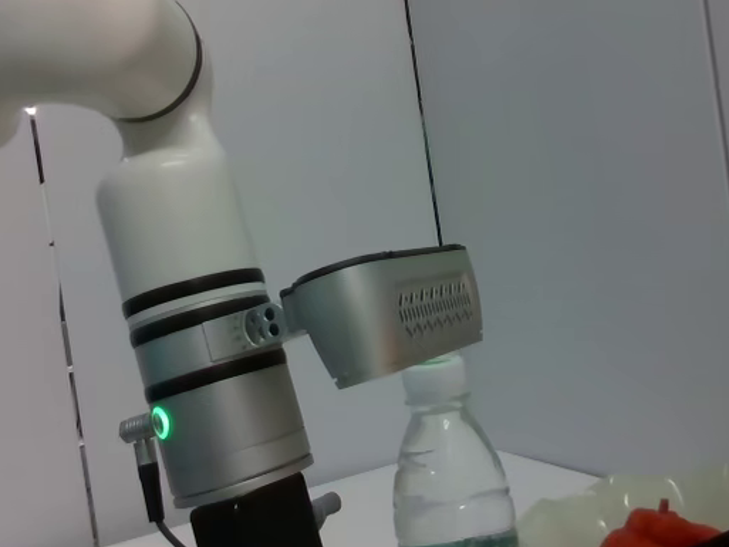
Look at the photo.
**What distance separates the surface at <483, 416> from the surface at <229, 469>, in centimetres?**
about 68.0 cm

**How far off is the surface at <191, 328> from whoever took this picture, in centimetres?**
about 31.6 cm

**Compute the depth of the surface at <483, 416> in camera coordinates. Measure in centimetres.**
about 95.8 cm

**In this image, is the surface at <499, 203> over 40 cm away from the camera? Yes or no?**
yes

